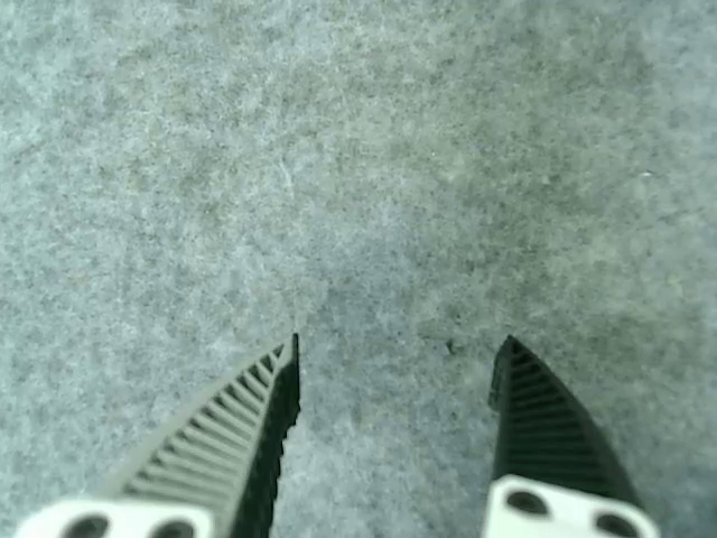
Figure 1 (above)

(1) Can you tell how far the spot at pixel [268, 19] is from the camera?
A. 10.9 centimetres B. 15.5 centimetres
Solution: B.
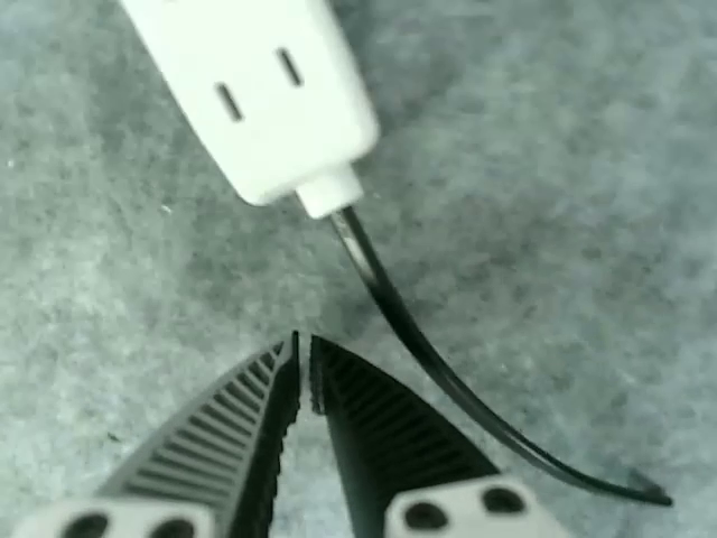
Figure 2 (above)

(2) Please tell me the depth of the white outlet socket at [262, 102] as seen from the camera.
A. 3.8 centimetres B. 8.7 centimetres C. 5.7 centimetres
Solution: B.
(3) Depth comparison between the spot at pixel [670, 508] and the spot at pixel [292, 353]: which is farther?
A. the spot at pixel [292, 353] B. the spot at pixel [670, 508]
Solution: B.
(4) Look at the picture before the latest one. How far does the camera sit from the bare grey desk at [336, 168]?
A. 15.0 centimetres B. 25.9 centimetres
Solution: A.
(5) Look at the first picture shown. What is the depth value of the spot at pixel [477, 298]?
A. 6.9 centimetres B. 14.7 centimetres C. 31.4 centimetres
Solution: B.
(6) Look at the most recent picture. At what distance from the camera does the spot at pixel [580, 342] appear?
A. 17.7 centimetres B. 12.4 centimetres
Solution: B.
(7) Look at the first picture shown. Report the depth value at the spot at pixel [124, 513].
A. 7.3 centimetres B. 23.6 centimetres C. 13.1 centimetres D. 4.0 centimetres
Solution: A.
